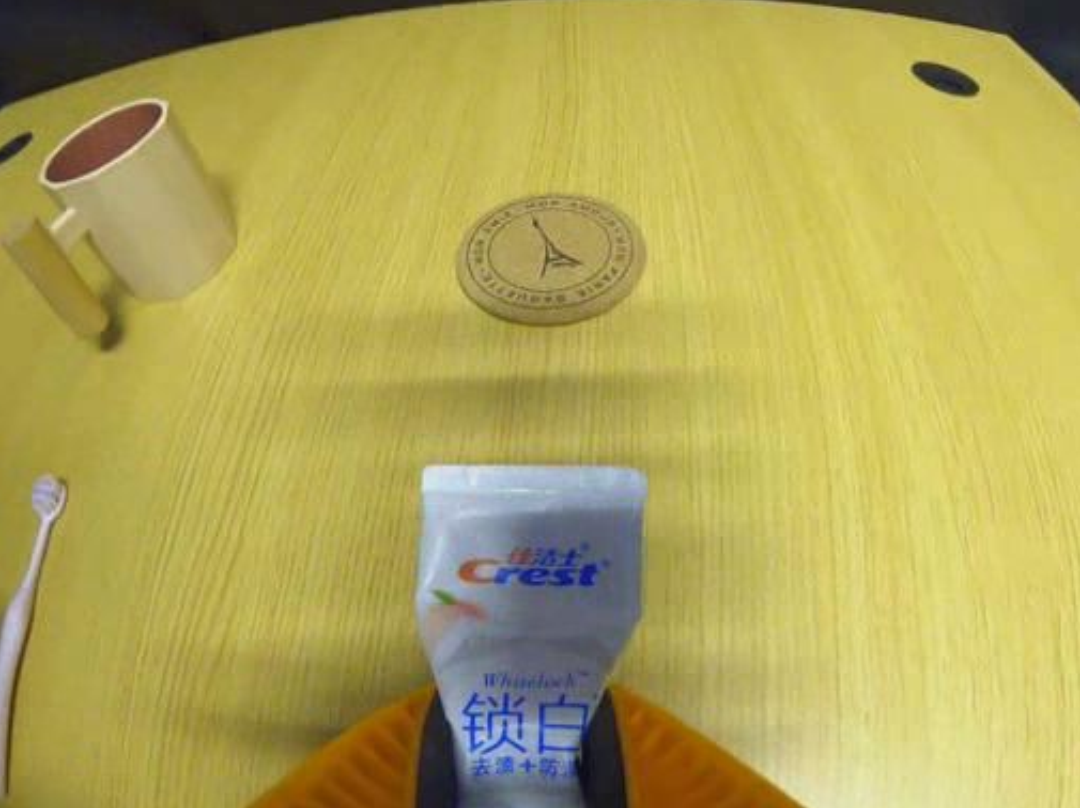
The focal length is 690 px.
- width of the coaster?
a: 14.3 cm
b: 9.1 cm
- b: 9.1 cm
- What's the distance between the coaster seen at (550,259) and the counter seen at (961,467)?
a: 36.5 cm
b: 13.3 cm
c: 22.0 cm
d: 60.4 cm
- c: 22.0 cm
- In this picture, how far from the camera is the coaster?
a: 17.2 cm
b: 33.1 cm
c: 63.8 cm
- b: 33.1 cm
